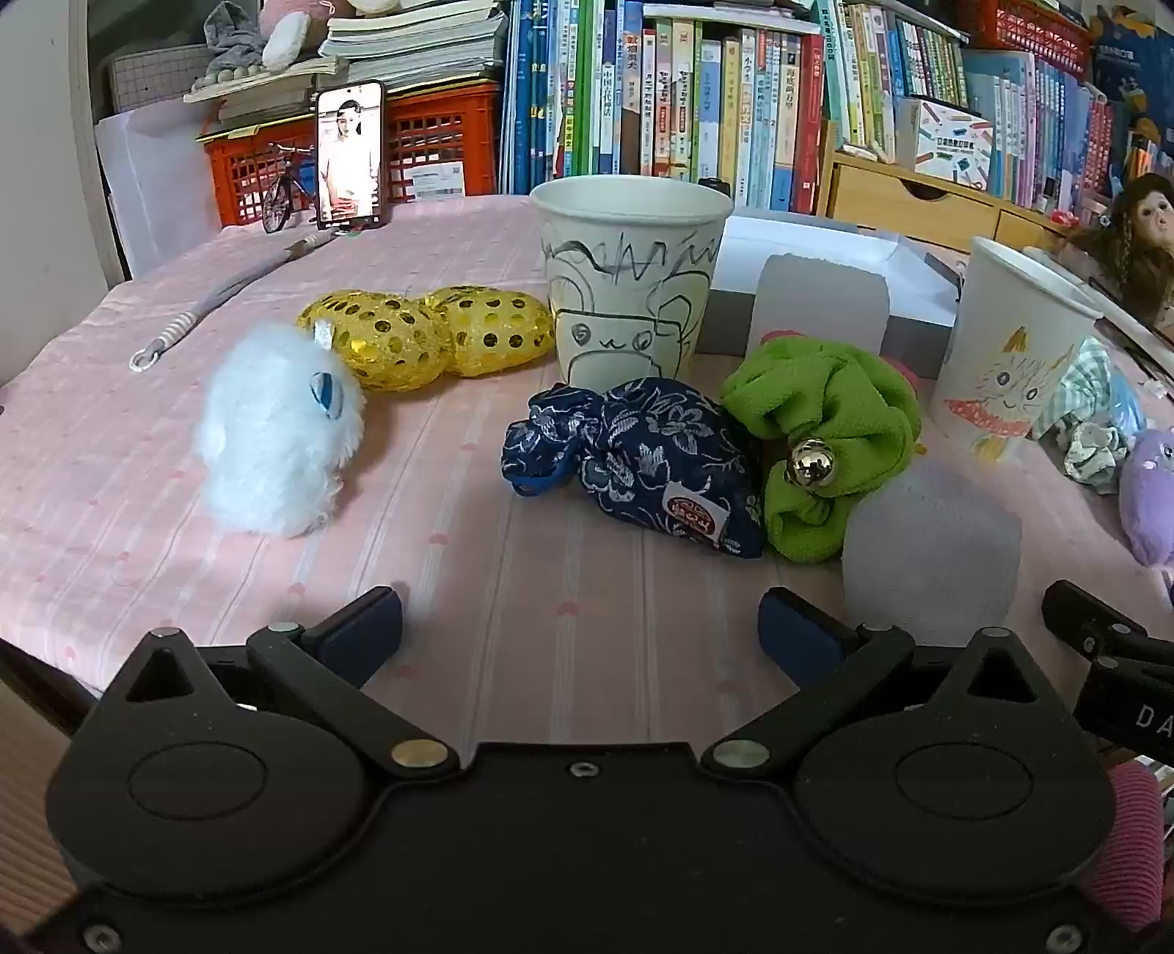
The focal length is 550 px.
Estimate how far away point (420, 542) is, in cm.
17.1
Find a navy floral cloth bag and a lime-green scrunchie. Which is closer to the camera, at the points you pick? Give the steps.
Navy floral cloth bag: at (646, 458), depth ≈ 16.3 cm
Lime-green scrunchie: at (829, 440), depth ≈ 14.2 cm
Depths: 14.2 < 16.3
Closer to the camera: lime-green scrunchie
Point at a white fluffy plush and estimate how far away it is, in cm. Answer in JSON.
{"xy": [274, 432], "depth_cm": 15.2}
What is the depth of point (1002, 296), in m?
0.170
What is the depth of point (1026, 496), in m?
0.188
